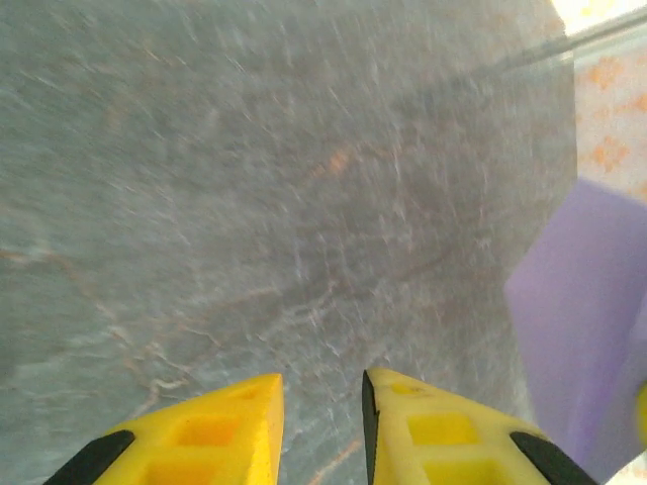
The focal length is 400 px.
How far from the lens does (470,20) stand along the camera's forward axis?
0.381 meters

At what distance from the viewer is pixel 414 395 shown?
76 mm

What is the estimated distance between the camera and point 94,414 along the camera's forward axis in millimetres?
141

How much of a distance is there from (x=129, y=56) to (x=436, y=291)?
25.2cm

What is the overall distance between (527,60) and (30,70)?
534 mm

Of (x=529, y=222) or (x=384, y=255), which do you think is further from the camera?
(x=529, y=222)

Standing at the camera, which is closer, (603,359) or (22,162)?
(22,162)

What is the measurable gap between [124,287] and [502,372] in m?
0.367

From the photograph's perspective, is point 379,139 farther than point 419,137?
No

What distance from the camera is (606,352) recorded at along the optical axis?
8.52 inches

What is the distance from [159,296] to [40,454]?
0.206 ft

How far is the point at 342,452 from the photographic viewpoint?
0.228 m

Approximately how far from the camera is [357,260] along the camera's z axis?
0.806 ft

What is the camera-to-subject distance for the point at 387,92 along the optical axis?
27.8cm

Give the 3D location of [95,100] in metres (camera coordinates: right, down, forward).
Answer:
(-0.083, -0.053, 0.147)

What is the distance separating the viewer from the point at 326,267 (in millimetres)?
227

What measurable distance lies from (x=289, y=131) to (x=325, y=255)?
0.231 ft

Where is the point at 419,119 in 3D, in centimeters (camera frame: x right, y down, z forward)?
(7.7, -9.5, 30.5)

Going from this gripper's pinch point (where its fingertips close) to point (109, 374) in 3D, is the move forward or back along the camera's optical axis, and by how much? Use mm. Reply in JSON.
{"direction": "forward", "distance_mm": 52}

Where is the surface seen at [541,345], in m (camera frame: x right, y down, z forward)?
(0.139, 0.063, 0.246)

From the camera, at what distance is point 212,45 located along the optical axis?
182mm

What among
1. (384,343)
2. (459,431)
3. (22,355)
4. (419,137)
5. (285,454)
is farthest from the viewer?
(419,137)

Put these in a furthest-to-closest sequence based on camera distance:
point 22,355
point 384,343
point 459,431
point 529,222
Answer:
1. point 529,222
2. point 384,343
3. point 22,355
4. point 459,431

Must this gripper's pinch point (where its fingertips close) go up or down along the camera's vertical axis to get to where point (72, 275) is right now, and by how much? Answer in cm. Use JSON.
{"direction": "up", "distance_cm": 2.3}

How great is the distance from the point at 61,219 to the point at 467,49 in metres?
0.373

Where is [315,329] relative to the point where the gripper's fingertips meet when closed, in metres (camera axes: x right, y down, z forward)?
(-0.003, 0.013, 0.125)

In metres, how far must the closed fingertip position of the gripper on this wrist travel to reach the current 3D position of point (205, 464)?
0.040
